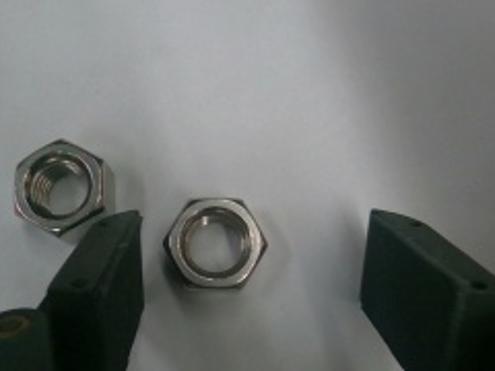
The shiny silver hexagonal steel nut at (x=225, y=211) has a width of 0.02m.
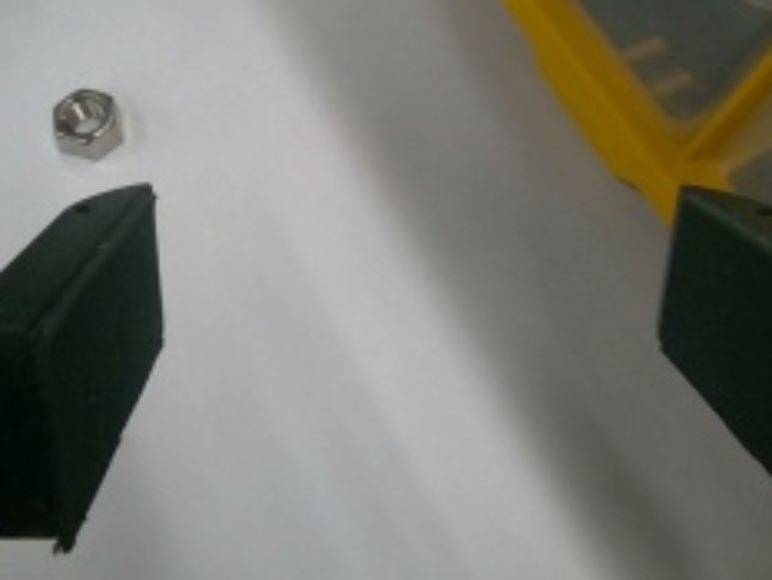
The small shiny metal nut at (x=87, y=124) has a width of 0.02m.
